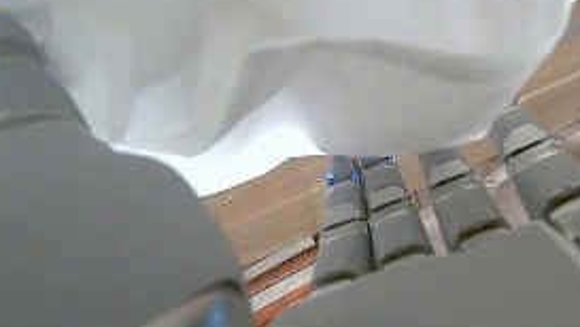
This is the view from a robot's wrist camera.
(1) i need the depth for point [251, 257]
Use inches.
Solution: Approx. 22.8 in
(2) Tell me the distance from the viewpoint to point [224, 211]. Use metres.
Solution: Approx. 0.409 m
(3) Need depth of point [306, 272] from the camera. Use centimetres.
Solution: Approx. 58.4 cm
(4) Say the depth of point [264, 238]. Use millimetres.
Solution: Approx. 534 mm
